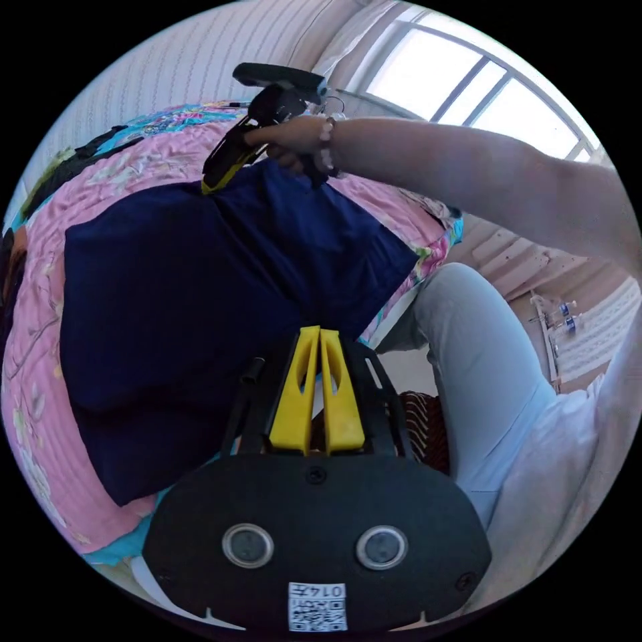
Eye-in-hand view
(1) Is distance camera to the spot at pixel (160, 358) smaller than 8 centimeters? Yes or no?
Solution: No.
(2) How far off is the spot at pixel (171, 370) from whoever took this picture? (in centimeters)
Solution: 14.5 centimeters.
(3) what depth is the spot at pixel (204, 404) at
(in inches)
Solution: 5.8 inches.
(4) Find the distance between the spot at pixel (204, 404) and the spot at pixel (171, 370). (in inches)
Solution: 1.9 inches.
